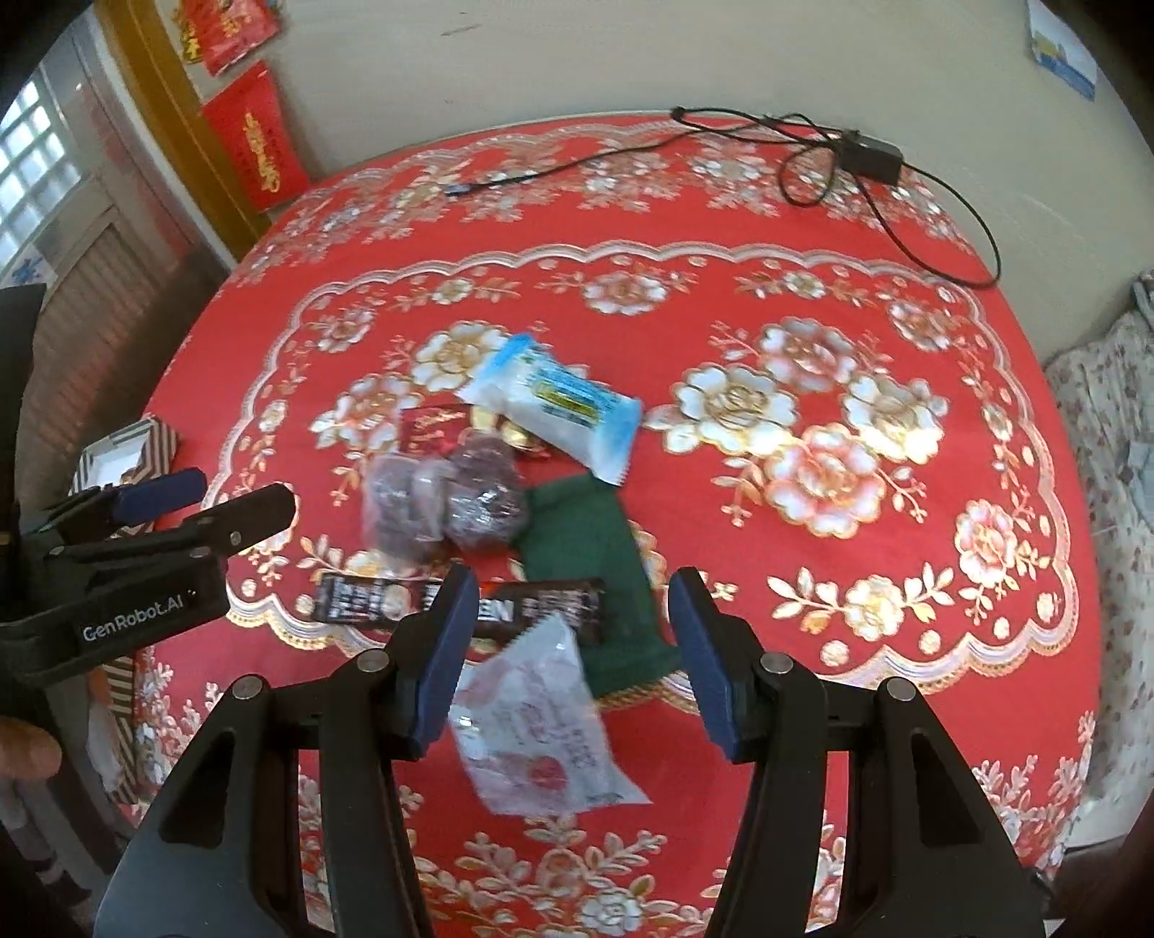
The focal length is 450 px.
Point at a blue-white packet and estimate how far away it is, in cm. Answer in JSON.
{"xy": [591, 421], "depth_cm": 18.4}
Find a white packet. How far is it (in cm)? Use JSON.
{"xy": [523, 714], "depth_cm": 13.6}
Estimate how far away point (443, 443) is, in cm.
21.2
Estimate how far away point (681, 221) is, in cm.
27.9
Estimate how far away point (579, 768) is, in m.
0.13
